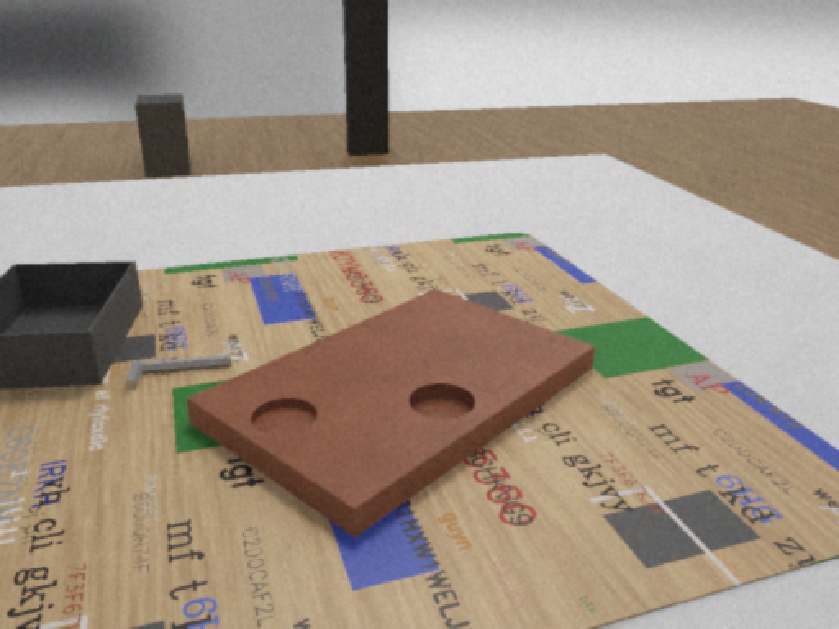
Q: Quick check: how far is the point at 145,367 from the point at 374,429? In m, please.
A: 0.148
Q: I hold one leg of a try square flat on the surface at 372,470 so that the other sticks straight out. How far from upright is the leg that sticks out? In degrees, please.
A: 0
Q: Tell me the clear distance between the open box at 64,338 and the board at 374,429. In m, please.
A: 0.067
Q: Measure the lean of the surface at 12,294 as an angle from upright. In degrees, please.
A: 0
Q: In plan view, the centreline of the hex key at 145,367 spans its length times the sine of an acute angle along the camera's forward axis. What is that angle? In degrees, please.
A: 11
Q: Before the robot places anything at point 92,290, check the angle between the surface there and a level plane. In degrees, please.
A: 90
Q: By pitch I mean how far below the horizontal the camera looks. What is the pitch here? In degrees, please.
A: 25
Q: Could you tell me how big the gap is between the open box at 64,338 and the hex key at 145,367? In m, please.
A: 0.013
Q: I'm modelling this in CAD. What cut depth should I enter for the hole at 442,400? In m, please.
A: 0.009
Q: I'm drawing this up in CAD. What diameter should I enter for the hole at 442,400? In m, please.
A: 0.032
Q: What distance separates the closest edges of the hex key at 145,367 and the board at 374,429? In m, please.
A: 0.030
